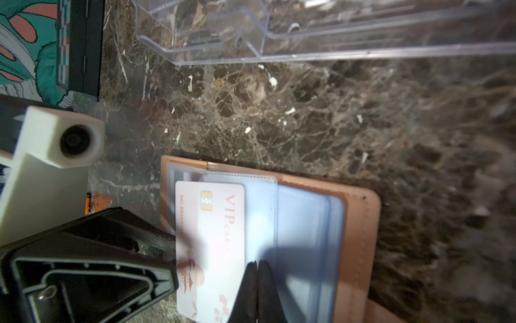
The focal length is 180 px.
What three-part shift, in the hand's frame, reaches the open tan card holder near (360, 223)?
4.3 cm to the right, 3.6 cm up, 0.7 cm back
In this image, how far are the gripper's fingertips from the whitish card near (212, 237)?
3.4 cm
